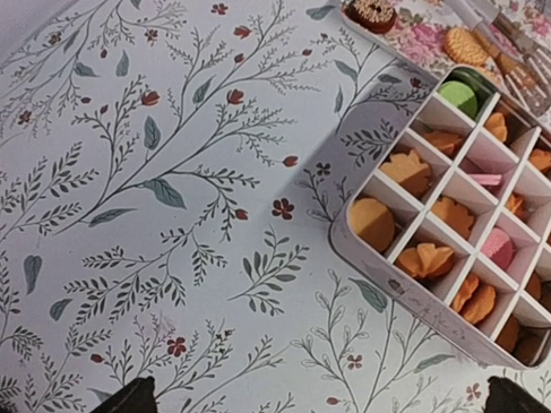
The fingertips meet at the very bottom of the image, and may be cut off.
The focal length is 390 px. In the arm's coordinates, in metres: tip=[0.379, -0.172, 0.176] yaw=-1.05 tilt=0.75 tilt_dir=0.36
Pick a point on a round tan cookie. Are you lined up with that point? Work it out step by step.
Round tan cookie: pixel (463, 48)
Where the gripper would land if lowered straight down: (284, 353)
Offset right in the image ≈ 0.166 m
Offset up in the image ≈ 0.276 m
Image right, in the arm's axes = (cos(yaw), sin(yaw)) = (cos(-1.05), sin(-1.05)) = (0.498, -0.867)
Image up, in the arm's axes = (-sin(yaw), cos(yaw)) = (0.867, 0.498)
Move = offset right × image right + offset up × image up = 0.166 × (0.498, -0.867) + 0.276 × (0.867, 0.498) = (0.322, -0.006) m
Goal = tip + move = (0.379, -0.172) + (0.322, -0.006) = (0.701, -0.178) m
Length of the move = √(0.322² + (-0.006)²) = 0.322 m
Lined up (within 0.02 m)? 0.322 ≥ 0.02, so no
